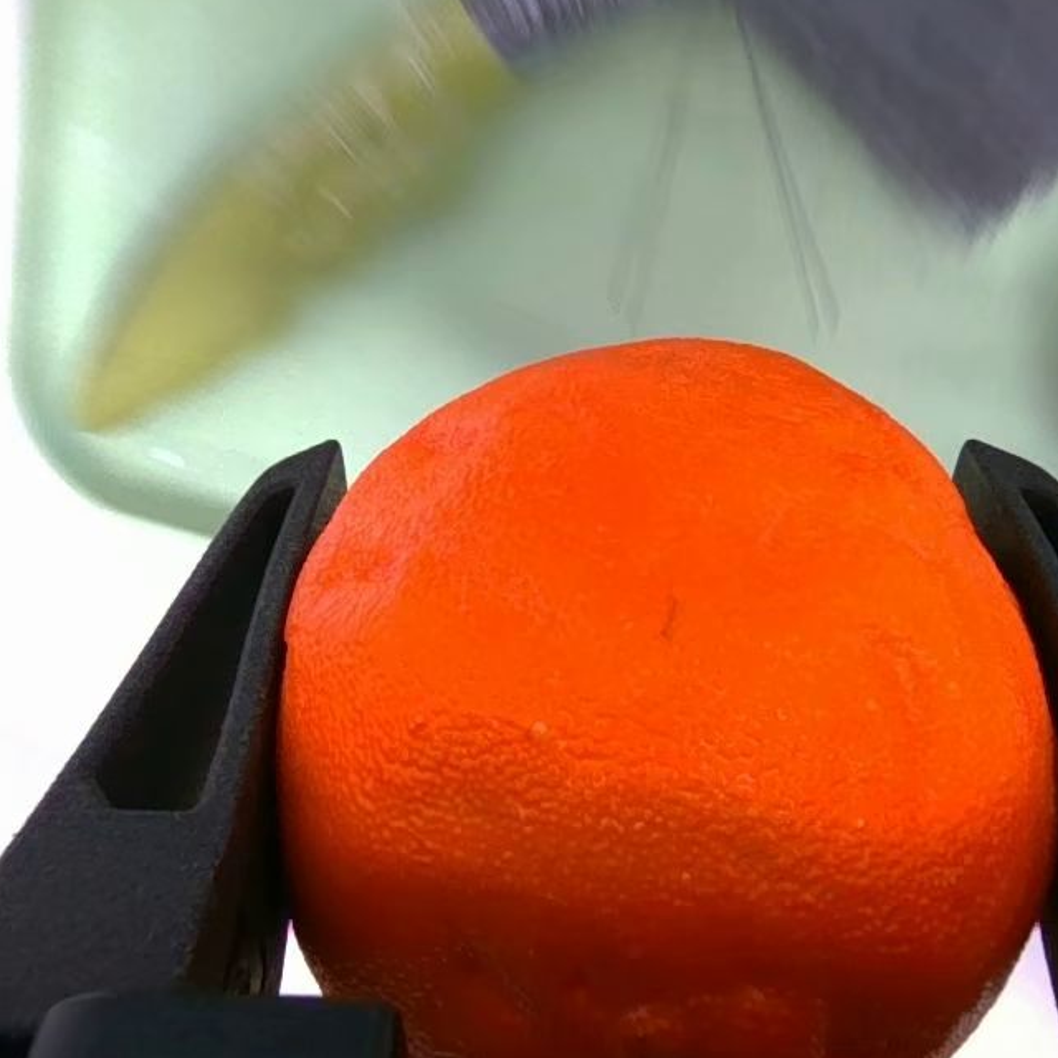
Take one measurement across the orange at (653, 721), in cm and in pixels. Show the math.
Real size ≈ 6.1 cm
Edge pixels: (281, 721), (1048, 721)
Size in the image = 1048 - 281 = 767 px
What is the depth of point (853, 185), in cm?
19.6
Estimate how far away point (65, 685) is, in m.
0.27
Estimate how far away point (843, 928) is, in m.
0.07
